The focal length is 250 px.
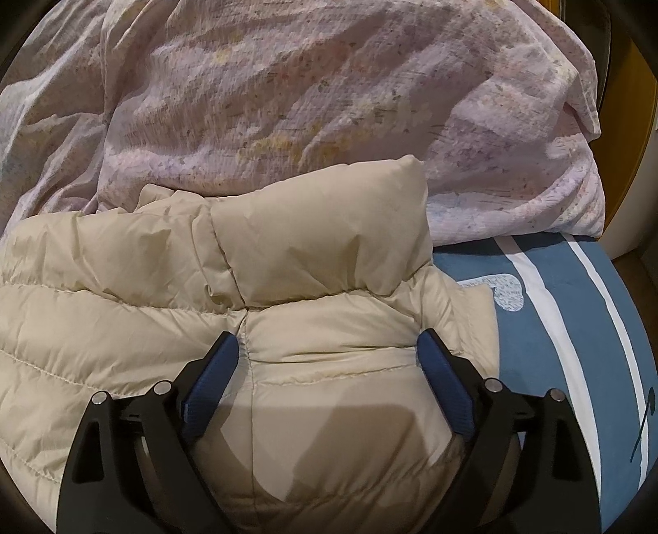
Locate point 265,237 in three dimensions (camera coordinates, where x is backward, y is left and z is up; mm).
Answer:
(-103, 26, 13)

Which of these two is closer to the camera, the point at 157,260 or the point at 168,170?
the point at 157,260

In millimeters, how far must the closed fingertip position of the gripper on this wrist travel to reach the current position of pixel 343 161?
96

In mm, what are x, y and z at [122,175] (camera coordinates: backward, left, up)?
(-132, 153, 69)

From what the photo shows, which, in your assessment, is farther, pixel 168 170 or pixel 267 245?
pixel 168 170

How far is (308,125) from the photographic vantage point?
4.60 inches

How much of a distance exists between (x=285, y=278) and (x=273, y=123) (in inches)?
3.23

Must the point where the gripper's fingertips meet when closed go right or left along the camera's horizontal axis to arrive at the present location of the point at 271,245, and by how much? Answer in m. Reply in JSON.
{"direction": "left", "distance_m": 0.025}

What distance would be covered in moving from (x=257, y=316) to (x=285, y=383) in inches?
1.41

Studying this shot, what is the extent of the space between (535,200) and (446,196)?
8.1 cm

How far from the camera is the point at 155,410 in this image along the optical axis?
0.055 metres

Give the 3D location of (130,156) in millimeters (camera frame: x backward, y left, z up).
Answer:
(-129, 145, 81)

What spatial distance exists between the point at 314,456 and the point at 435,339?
0.221 feet

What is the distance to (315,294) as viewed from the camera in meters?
0.118

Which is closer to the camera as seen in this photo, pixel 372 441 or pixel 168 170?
pixel 372 441

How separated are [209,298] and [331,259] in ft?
0.205

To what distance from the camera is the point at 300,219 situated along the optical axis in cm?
10.0

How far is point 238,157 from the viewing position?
0.128 meters

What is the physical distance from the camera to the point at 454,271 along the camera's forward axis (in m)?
0.156

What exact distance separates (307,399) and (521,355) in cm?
13.0

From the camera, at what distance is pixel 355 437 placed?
80mm

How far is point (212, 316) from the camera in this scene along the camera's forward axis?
114 millimetres

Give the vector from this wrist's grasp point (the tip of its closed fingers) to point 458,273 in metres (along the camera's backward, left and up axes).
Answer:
(-0.025, -0.086, 0.032)

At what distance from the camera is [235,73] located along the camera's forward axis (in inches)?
3.74

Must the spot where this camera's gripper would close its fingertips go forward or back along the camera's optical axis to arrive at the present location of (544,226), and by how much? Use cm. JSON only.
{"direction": "forward", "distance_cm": 3.2}

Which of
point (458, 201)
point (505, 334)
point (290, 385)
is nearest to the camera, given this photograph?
point (290, 385)

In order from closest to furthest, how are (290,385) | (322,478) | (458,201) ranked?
(322,478) < (290,385) < (458,201)
